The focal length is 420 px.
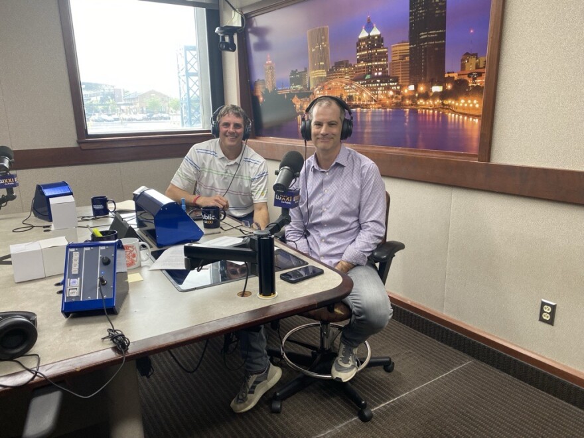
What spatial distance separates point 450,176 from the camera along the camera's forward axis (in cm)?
213

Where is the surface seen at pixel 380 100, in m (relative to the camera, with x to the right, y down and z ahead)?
(0.54, -0.72, 2.55)

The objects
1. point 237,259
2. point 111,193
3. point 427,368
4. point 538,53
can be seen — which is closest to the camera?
point 237,259

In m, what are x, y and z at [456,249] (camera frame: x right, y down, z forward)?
(0.86, 0.16, 2.19)

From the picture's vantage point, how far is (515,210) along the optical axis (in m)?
1.90

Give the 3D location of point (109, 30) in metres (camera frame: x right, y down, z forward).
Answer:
(-1.51, -1.56, 3.46)

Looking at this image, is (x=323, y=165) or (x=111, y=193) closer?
(x=323, y=165)

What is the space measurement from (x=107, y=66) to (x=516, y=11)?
10.0ft

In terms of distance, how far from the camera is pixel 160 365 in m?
2.19

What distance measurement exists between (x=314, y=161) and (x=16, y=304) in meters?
1.33

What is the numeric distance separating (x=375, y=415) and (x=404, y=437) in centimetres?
16

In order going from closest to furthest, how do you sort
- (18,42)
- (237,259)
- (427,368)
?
(237,259) → (427,368) → (18,42)

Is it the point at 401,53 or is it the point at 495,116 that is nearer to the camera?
the point at 495,116

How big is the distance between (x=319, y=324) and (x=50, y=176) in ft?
8.23

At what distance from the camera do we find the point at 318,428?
67.9 inches

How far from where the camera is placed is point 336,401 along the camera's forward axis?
188 centimetres

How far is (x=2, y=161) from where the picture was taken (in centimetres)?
211

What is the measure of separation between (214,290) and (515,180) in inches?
55.6

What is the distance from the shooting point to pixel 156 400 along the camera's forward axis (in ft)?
6.28

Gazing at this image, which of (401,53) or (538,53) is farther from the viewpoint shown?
(401,53)

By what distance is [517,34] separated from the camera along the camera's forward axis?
70.7 inches

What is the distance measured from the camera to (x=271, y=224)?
1.40 m

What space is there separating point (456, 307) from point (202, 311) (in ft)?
5.25
